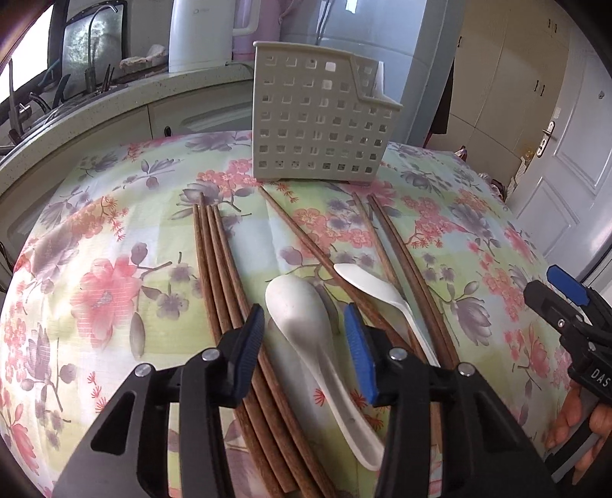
Q: How far does the camera sit from the point at <253, 212>? (Unit: cm) No need to be exact. Leave out the unit.
A: 21
Q: From where the camera sits, does the point at <178, 227> lie nearer than the point at <419, 378>? True or false?
A: false
Q: Find the distance between the point at <145, 133> and the camera. (Unit: cm) No need to be exact. Leave out the unit.
A: 35
